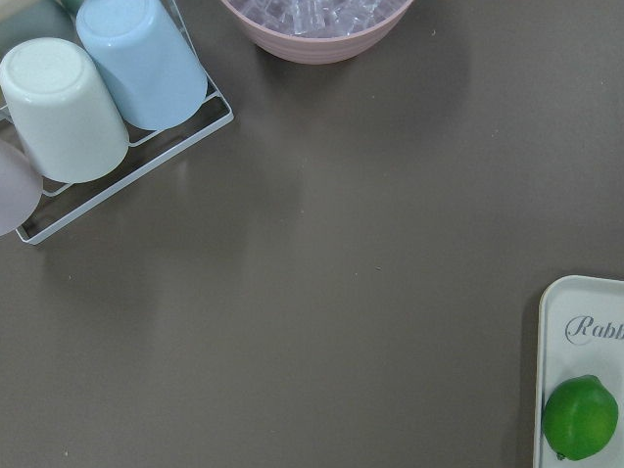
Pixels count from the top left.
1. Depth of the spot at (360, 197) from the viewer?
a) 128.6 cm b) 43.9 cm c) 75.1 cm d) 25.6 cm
b
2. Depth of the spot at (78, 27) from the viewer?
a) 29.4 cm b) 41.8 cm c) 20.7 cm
a
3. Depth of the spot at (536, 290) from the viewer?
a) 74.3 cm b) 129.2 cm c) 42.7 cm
c
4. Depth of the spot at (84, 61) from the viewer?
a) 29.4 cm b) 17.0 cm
a
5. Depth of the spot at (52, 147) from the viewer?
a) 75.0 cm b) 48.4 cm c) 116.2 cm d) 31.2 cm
d
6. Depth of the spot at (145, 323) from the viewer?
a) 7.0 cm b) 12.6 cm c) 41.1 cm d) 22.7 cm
c
